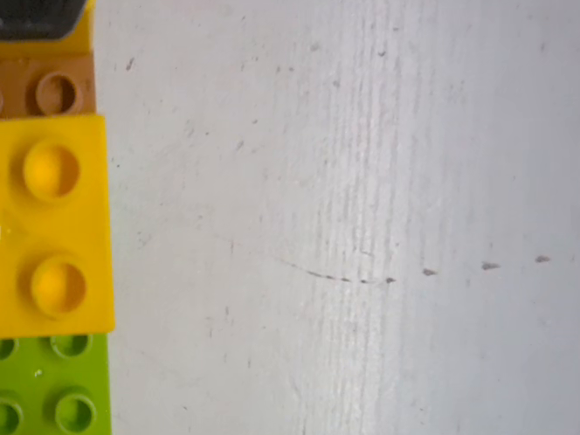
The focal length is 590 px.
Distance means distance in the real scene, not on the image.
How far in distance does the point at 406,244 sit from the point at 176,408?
0.086 m

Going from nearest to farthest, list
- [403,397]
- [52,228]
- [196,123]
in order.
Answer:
[52,228], [196,123], [403,397]

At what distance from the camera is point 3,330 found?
0.290ft

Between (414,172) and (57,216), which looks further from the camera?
(414,172)

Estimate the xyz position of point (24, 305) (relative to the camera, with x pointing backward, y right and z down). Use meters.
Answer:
(-0.090, -0.043, 0.013)

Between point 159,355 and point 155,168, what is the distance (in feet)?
0.183

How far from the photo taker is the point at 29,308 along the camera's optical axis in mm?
90

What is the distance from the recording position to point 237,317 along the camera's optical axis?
0.629 feet

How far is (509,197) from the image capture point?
220 mm

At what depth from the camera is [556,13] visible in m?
0.225

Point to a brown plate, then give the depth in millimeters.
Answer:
[23, 88], 100 millimeters

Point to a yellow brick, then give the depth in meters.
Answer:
(9,229), 0.089 meters

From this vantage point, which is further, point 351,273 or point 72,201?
point 351,273

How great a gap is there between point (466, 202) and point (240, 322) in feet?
0.254

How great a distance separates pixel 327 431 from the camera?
0.201 meters

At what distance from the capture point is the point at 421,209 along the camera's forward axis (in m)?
0.211

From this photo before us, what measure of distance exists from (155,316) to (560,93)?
139 mm

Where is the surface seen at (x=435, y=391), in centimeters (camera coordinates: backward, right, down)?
(-21.2, 4.2, 5.3)

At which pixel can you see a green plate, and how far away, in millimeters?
[45, 425], 102 millimeters

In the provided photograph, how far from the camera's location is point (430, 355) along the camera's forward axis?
8.34 inches
